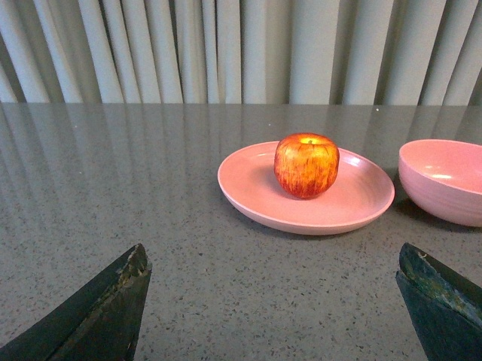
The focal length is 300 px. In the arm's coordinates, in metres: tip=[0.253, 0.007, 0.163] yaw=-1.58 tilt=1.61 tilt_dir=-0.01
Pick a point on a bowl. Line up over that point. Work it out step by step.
Bowl: pixel (439, 169)
Where the gripper would land: below the picture
Offset right in the picture ≈ 0.235 m
Offset up in the picture ≈ 0.250 m
Picture right, in the arm's axes = (cos(yaw), sin(yaw)) = (cos(-1.58), sin(-1.58)) = (-0.009, -1.000)
Picture up, in the arm's axes = (-sin(yaw), cos(yaw)) = (1.000, -0.009)
Move = offset right × picture right + offset up × picture up = 0.235 × (-0.009, -1.000) + 0.250 × (1.000, -0.009) = (0.248, -0.237) m
New position = tip + move = (0.253, 0.007) + (0.248, -0.237) = (0.501, -0.230) m
Length of the move = √(0.248² + (-0.237)²) = 0.343 m
Lined up already (within 0.02 m)? 0.343 ≥ 0.02, so no
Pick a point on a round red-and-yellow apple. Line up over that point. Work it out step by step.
Round red-and-yellow apple: pixel (306, 157)
Where the gripper would land: below the picture
Offset right in the picture ≈ 0.056 m
Offset up in the picture ≈ 0.193 m
Picture right, in the arm's axes = (cos(yaw), sin(yaw)) = (cos(-1.58), sin(-1.58)) = (-0.009, -1.000)
Picture up, in the arm's axes = (-sin(yaw), cos(yaw)) = (1.000, -0.009)
Move = offset right × picture right + offset up × picture up = 0.056 × (-0.009, -1.000) + 0.193 × (1.000, -0.009) = (0.192, -0.058) m
New position = tip + move = (0.253, 0.007) + (0.192, -0.058) = (0.445, -0.051) m
Length of the move = √(0.192² + (-0.058)²) = 0.201 m
Lined up already (within 0.02 m)? 0.201 ≥ 0.02, so no
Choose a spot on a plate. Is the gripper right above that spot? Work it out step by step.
Plate: pixel (360, 195)
Where the gripper would land: below the picture
Offset right in the picture ≈ 0.125 m
Offset up in the picture ≈ 0.209 m
Picture right, in the arm's axes = (cos(yaw), sin(yaw)) = (cos(-1.58), sin(-1.58)) = (-0.009, -1.000)
Picture up, in the arm's axes = (-sin(yaw), cos(yaw)) = (1.000, -0.009)
Move = offset right × picture right + offset up × picture up = 0.125 × (-0.009, -1.000) + 0.209 × (1.000, -0.009) = (0.208, -0.127) m
New position = tip + move = (0.253, 0.007) + (0.208, -0.127) = (0.461, -0.120) m
Length of the move = √(0.208² + (-0.127)²) = 0.244 m
Lined up (within 0.02 m)? 0.244 ≥ 0.02, so no
